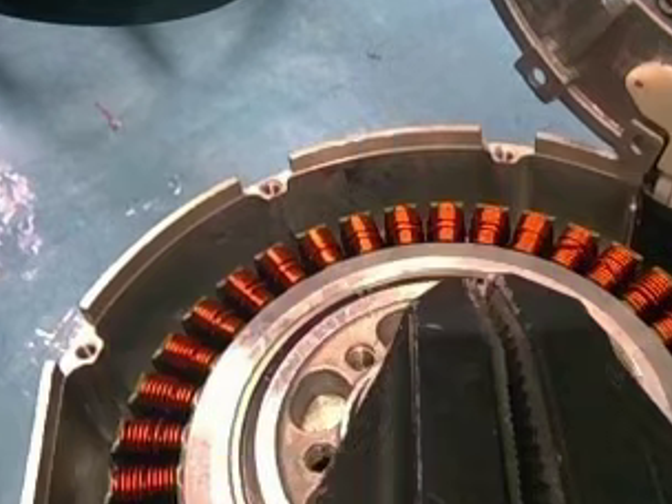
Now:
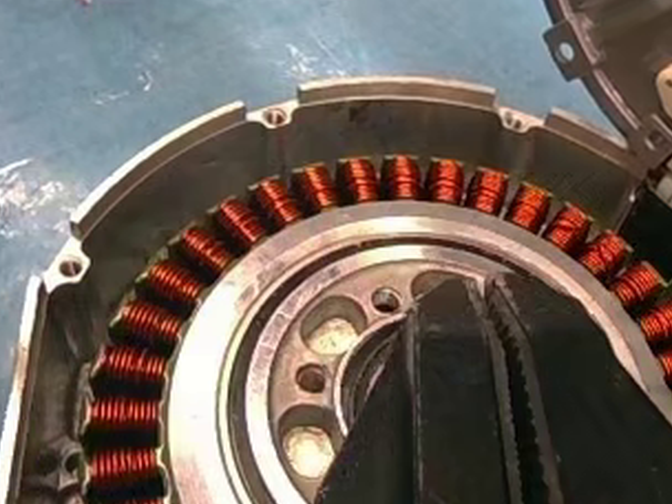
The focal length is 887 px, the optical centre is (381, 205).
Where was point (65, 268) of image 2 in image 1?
[80, 352]
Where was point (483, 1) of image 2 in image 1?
[489, 59]
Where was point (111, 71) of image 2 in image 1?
[143, 183]
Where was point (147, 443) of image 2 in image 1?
out of view
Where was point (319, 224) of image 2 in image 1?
[322, 279]
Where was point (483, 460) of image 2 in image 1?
on the gripper
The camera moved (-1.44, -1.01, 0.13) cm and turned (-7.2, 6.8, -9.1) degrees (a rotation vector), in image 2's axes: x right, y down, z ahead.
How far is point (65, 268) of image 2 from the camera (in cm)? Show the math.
In image 1: (80, 352)
Lens distortion: small
Without the rotation = (80, 352) rotated by (7.2, -6.8, 9.1) degrees = (-51, 184)
Shift in x = -51 - 65 = -116 px
Pixels from centre = -51 - 381 = -432 px
Depth = (focal length * move right - pixels from centre * move ahead) / shift = (887 * (-1.44) - (-432) * 0.13) / (-116) = (-1277.28 - (-56.16)) / (-116) = -1221.12 / (-116) = 10.5 cm
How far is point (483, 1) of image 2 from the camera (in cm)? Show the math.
In image 1: (489, 59)
Lens distortion: small
Without the rotation = (489, 59) rotated by (7.2, -6.8, 9.1) degrees = (416, -45)
Shift in x = 416 - 483 = -67 px
Pixels from centre = 416 - 381 = 35 px
Depth = (focal length * move right - pixels from centre * move ahead) / shift = (887 * (-1.44) - 35 * 0.13) / (-67) = (-1277.28 - 4.55) / (-67) = -1281.83 / (-67) = 19.1 cm
